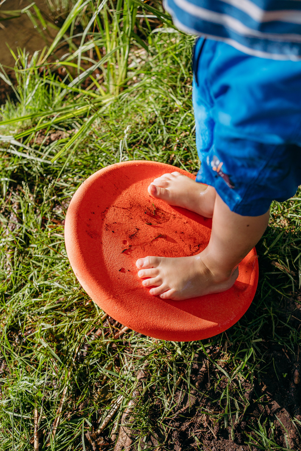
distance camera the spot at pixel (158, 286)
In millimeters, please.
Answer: Approx. 493 mm
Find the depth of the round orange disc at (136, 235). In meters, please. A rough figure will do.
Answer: Approx. 0.53 m
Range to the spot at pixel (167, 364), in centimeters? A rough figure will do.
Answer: Approx. 53 cm
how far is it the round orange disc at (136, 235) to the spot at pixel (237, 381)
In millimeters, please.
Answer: Approx. 249 mm
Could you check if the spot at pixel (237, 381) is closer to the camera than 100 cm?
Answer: Yep
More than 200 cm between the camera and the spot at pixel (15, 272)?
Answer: Nope
